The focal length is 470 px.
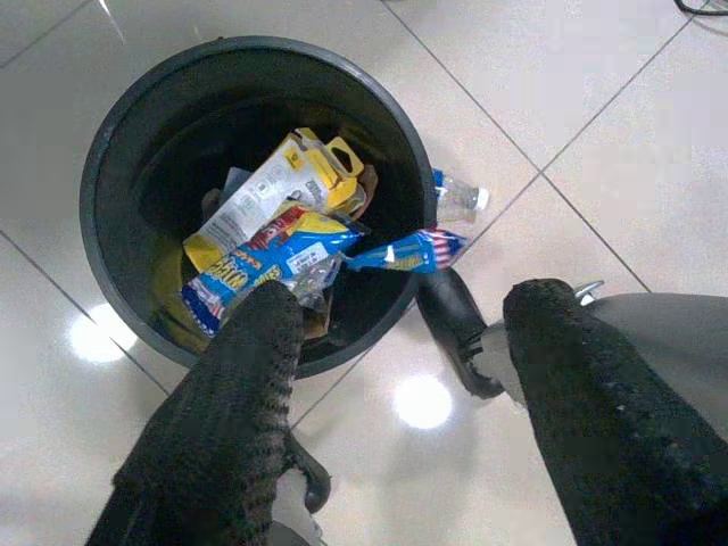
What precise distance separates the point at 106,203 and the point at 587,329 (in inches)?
13.77

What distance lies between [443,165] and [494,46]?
7.43 inches

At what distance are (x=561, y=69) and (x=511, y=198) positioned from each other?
20.4 cm

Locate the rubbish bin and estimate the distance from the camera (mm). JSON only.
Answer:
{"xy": [108, 147], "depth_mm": 319}

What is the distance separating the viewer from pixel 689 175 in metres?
0.668

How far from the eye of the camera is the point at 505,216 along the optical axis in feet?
2.055

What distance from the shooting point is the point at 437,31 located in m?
0.625

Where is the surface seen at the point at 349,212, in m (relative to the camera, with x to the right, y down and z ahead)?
(-0.014, -0.056, 0.428)

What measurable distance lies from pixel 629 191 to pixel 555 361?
0.682 metres

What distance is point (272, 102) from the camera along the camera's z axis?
413 millimetres

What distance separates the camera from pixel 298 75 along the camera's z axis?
0.364 m

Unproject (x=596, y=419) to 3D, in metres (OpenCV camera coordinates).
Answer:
(0.034, 0.021, 0.066)

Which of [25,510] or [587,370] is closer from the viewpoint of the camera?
[587,370]

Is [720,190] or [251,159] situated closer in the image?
[251,159]

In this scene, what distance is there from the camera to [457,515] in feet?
1.970

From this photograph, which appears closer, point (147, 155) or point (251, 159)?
point (147, 155)

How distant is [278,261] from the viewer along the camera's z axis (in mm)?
374

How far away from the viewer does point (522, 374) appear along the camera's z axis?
0.094 metres
